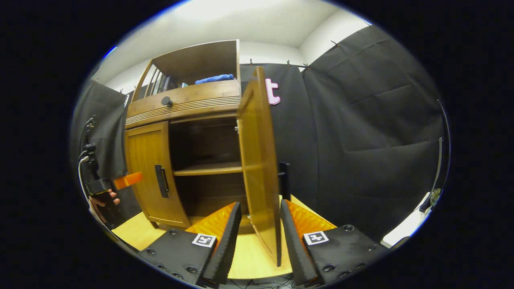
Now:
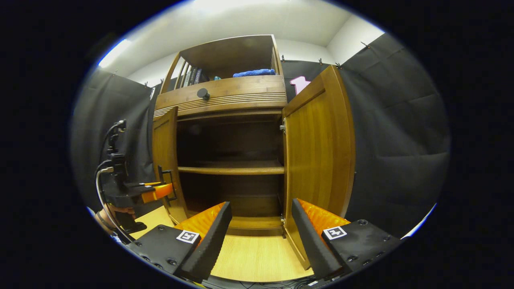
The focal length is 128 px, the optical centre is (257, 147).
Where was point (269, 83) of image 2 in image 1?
[226, 88]
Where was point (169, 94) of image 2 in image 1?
[139, 103]
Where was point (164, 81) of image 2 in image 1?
[136, 89]
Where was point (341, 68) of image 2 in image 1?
[308, 69]
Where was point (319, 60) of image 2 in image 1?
[287, 61]
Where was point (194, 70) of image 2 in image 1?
[163, 78]
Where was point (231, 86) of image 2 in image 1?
[192, 93]
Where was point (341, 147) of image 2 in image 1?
[263, 141]
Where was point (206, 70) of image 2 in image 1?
[174, 76]
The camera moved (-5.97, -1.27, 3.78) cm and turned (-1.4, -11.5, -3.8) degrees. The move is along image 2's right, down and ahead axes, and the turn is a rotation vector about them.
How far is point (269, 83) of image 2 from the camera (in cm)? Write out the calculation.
Same point in image 1: (226, 88)
Lens distortion: too large to triangulate
Depth by eye ≈ 42.7 cm
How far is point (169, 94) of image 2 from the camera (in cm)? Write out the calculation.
Same point in image 1: (139, 103)
Lens distortion: too large to triangulate
Depth by eye ≈ 42.9 cm
